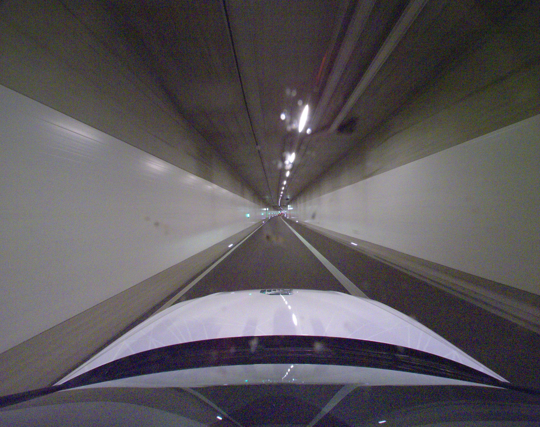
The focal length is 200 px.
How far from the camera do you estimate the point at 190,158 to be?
24.7ft

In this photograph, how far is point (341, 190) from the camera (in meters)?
13.4

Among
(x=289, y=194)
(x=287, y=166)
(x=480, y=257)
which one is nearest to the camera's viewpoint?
(x=480, y=257)

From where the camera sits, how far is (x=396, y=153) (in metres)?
7.28

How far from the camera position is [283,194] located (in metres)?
37.6

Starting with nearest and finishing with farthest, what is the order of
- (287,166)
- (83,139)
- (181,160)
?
(83,139), (181,160), (287,166)

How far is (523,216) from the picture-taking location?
3634 mm

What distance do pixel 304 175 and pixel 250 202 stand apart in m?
8.27

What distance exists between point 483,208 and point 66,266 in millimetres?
7690

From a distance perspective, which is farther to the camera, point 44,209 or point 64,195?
point 64,195

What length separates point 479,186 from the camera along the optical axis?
4.37 meters

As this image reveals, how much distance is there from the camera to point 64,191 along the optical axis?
299 centimetres

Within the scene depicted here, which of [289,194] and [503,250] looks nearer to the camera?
[503,250]

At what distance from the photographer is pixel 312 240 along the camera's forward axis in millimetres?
10901

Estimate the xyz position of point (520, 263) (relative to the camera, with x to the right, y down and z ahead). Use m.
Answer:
(4.50, 0.93, 3.69)

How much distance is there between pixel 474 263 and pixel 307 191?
23.3m

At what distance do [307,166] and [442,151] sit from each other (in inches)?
415

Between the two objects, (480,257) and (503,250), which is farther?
(480,257)

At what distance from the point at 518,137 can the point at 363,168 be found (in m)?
6.43

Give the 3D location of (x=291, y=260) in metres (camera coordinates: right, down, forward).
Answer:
(0.55, 1.51, 6.41)

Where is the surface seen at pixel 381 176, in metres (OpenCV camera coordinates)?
(4.46, -1.47, 8.39)

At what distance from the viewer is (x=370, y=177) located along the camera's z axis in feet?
30.7

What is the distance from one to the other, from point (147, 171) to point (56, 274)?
2820mm
